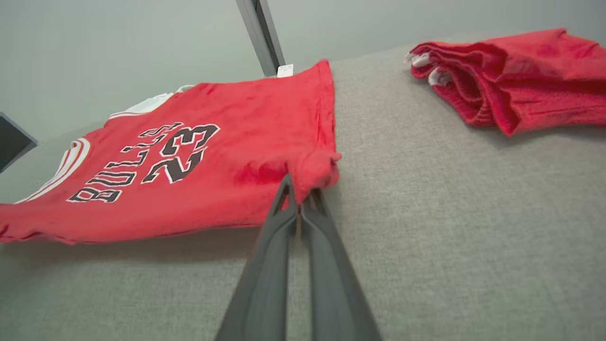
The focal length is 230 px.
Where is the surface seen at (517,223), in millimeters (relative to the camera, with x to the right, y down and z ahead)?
(130, 34, 135)

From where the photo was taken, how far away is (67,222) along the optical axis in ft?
0.67

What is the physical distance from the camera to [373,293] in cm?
12.8

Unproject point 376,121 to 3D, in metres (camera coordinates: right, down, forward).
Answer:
(0.072, -0.045, 0.225)

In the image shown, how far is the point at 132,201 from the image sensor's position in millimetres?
212

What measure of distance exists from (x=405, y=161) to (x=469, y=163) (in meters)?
0.04

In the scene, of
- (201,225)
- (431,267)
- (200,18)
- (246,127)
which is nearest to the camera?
(431,267)

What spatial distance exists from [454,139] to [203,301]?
0.22m

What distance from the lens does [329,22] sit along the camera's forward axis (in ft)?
1.94

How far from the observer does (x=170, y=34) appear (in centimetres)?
60.9

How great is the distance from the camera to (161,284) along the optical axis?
0.531 feet

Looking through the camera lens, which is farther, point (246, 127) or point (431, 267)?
point (246, 127)

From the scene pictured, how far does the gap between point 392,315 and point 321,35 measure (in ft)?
2.15

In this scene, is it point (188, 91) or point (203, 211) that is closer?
point (203, 211)

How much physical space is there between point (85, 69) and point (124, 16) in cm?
24.0

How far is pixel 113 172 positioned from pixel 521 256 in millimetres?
379

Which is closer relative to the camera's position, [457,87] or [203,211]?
[203,211]

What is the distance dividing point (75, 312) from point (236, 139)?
190mm

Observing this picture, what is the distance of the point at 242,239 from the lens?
6.70 inches

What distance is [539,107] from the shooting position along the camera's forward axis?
0.513ft

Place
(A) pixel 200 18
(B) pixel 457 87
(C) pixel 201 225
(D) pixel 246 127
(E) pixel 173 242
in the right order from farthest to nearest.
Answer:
(A) pixel 200 18
(D) pixel 246 127
(B) pixel 457 87
(E) pixel 173 242
(C) pixel 201 225

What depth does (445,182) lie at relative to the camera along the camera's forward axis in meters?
0.16

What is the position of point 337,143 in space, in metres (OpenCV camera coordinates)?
(0.033, -0.022, 0.215)
